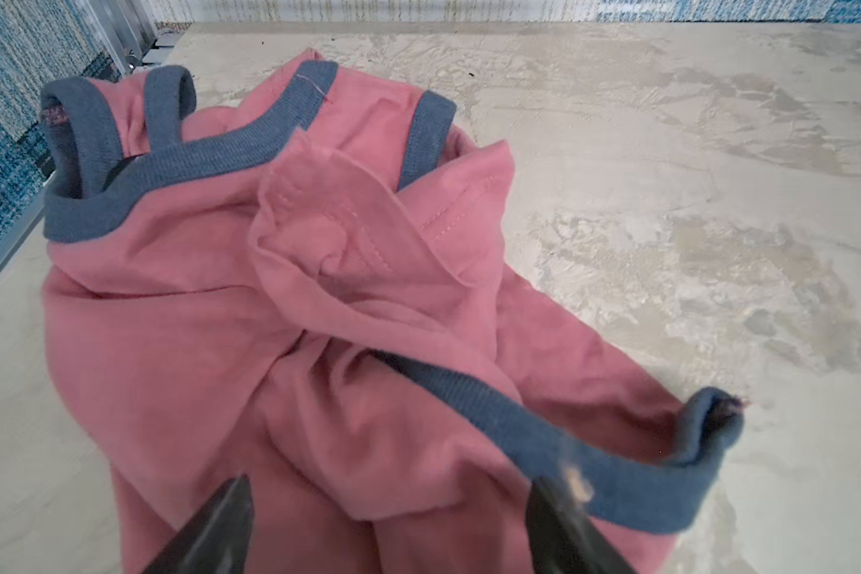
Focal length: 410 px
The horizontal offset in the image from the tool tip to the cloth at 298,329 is 3.0cm left.
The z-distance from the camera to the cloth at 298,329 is 14.4cm.
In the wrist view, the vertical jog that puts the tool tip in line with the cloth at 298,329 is 0.6cm up.
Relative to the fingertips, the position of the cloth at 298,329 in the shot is higher.
